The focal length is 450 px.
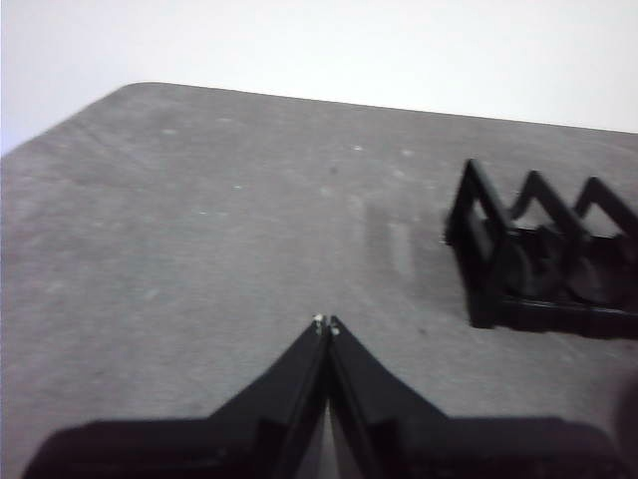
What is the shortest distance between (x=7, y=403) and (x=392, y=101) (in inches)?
26.44

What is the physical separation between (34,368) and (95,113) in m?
0.444

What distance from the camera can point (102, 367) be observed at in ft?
0.853

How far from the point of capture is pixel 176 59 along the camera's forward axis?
73.3 centimetres

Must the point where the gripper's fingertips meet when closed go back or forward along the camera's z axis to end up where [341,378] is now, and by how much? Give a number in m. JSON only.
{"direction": "back", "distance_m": 0.037}

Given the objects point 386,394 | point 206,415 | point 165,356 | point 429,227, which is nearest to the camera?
point 386,394

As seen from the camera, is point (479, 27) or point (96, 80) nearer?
point (479, 27)

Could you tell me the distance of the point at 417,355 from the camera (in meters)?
0.294

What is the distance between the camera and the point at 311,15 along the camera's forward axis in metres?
0.694

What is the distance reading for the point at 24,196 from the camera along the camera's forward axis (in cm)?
40.5

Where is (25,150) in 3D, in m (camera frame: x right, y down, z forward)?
(-0.322, -0.096, 0.486)

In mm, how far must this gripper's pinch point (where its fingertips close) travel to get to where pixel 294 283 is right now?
210

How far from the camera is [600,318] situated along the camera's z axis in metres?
0.319

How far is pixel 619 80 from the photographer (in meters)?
0.723

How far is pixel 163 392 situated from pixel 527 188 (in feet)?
1.040

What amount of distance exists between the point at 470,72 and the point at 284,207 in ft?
1.514

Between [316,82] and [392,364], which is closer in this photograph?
[392,364]

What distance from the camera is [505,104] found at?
2.474ft

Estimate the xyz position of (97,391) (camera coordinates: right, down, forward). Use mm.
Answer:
(-124, 82, 247)

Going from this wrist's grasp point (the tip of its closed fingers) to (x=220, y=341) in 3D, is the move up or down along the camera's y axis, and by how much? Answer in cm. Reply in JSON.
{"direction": "down", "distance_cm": 3.7}

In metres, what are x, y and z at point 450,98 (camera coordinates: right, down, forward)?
(0.205, -0.235, 0.753)

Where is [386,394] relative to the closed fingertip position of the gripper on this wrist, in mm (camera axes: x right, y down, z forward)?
(11, 2, -46)

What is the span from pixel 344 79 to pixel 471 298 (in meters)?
0.514

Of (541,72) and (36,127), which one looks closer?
(541,72)

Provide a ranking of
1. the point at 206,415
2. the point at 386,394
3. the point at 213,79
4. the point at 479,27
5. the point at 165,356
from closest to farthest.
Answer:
the point at 386,394 → the point at 206,415 → the point at 165,356 → the point at 479,27 → the point at 213,79

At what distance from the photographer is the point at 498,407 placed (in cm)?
26.6

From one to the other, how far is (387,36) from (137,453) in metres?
0.745
